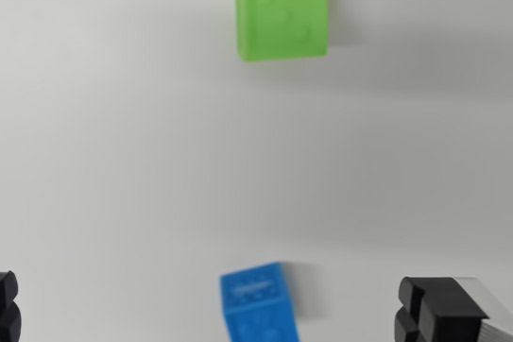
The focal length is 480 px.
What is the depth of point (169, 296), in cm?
41.8
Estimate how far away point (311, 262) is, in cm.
41.2
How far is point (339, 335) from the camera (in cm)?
43.4
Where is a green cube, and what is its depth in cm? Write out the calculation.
Position in the image: (281, 3)
Endpoints: (237, 15), (327, 12)
Span in the image = sqrt((327 - 237)**2 + (15 - 12)**2) = 90 px
Physical span ~ 5.7 cm
Depth = focal length * physical span / span in the image = 480 * 5.7 / 90 = 30.4 cm
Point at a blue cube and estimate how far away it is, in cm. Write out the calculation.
Position in the image: (258, 308)
Endpoints: (226, 322), (292, 307)
Span in the image = sqrt((292 - 226)**2 + (322 - 307)**2) = 68 px
Physical span ~ 5.2 cm
Depth = focal length * physical span / span in the image = 480 * 5.2 / 68 = 36.7 cm
